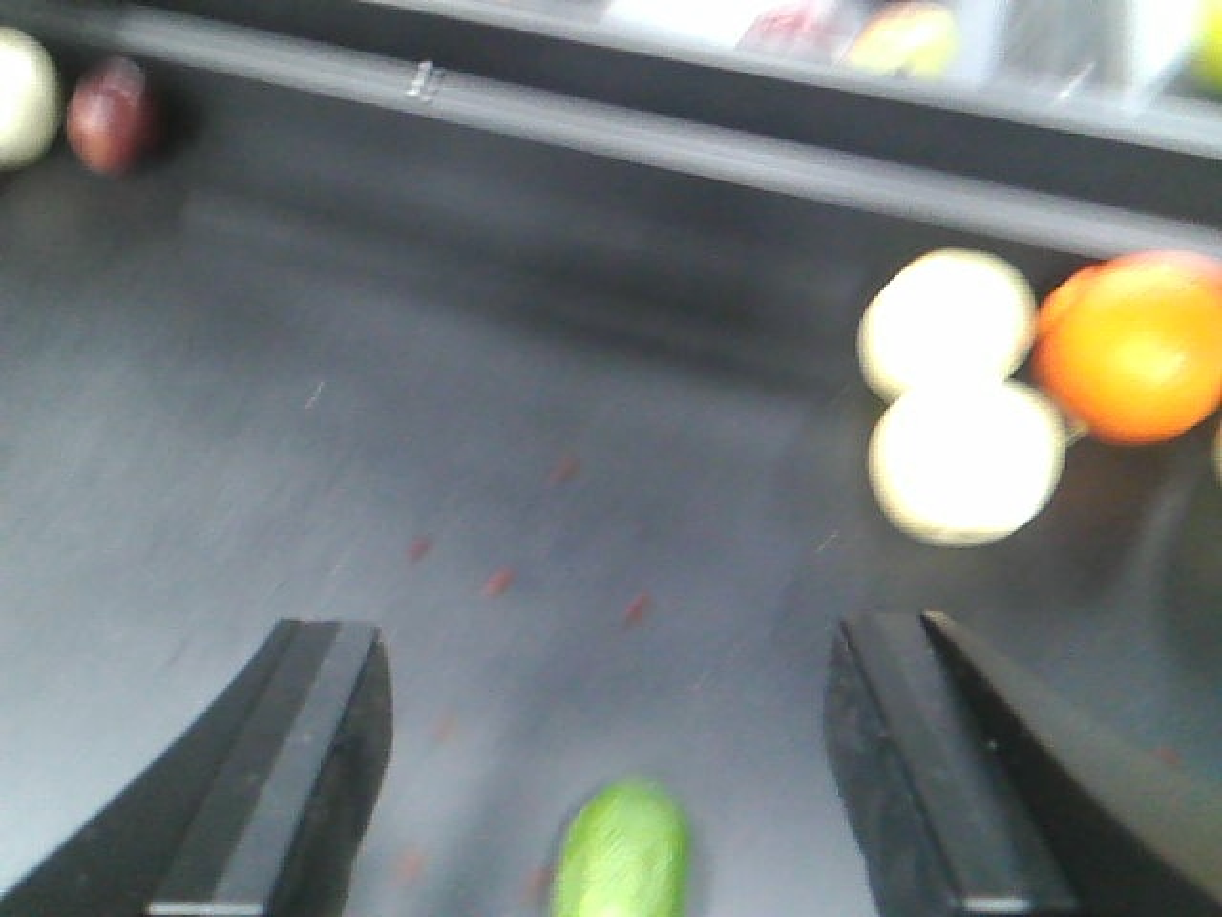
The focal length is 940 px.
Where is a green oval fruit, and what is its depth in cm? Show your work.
Position in the image: (621, 868)
Edge pixels: (562, 848), (688, 848)
Span in the image = 688 - 562 = 126 px
Real span ≈ 5.0 cm
Depth = focal length × real span / span in the image = 940 × 5.0 / 126 = 37.3 cm
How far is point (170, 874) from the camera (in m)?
0.076
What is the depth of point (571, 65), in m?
0.701
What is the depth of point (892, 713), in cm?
10.0
